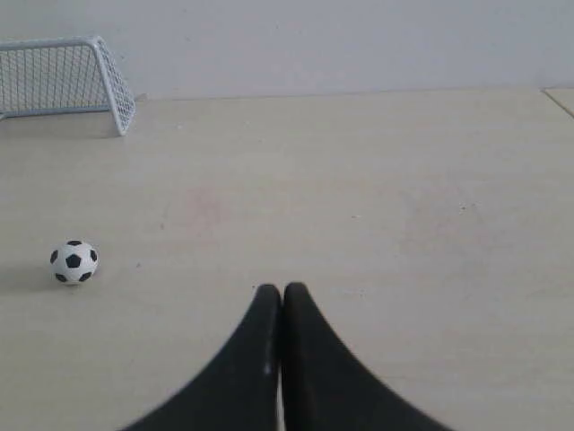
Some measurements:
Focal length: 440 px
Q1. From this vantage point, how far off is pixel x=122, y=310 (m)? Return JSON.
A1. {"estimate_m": 0.348}

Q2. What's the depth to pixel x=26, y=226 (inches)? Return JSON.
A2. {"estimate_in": 17.4}

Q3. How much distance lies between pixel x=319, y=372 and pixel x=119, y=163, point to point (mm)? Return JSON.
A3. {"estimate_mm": 506}

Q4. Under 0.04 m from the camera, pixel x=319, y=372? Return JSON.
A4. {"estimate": false}

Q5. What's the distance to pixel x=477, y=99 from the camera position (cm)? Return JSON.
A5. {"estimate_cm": 64.0}

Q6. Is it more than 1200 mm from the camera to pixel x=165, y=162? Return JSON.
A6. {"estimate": false}

